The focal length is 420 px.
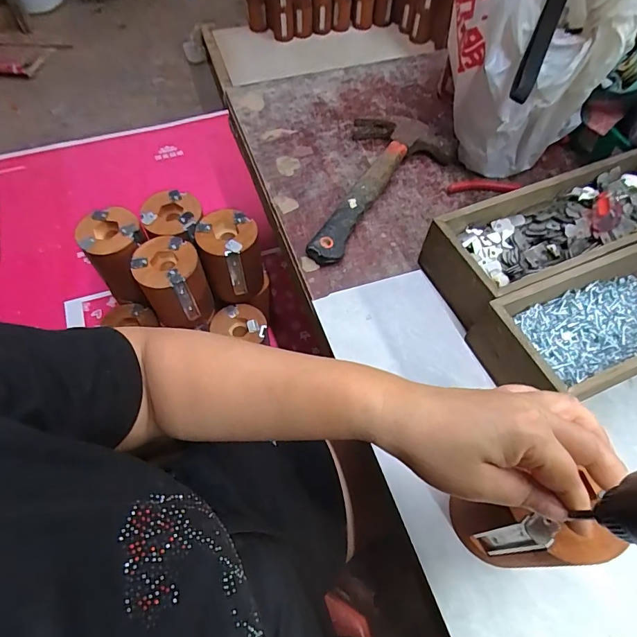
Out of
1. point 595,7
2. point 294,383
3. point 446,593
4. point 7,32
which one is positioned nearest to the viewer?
point 294,383

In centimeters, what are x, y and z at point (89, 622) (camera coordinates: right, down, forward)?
(-8.6, 11.5, 14.5)

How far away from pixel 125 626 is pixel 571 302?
42.9 centimetres

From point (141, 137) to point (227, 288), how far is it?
57.4 centimetres

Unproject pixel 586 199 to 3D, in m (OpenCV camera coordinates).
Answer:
(0.291, -0.125, 0.476)

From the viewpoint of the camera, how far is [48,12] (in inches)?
84.53

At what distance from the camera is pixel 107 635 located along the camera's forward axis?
146 millimetres

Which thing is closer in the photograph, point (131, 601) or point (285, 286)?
point (131, 601)

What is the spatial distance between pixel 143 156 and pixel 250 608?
3.100 feet

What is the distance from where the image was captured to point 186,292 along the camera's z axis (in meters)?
0.525

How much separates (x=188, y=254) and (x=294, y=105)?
0.926 feet

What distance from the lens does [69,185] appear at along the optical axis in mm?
874

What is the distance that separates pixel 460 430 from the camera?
20.6cm

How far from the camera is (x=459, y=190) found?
549 millimetres

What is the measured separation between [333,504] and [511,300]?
273mm

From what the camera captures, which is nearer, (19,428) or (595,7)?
(19,428)

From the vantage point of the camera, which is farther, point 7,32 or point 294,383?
point 7,32

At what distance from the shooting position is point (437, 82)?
0.679 metres

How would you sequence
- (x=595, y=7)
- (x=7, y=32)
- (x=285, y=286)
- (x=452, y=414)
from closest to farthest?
(x=452, y=414)
(x=595, y=7)
(x=285, y=286)
(x=7, y=32)

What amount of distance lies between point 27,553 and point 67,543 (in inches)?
0.61

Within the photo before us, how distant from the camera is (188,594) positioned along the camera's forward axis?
0.184 metres

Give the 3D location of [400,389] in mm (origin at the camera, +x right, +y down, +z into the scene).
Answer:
(46, 41, 232)

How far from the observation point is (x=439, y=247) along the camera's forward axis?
423 millimetres
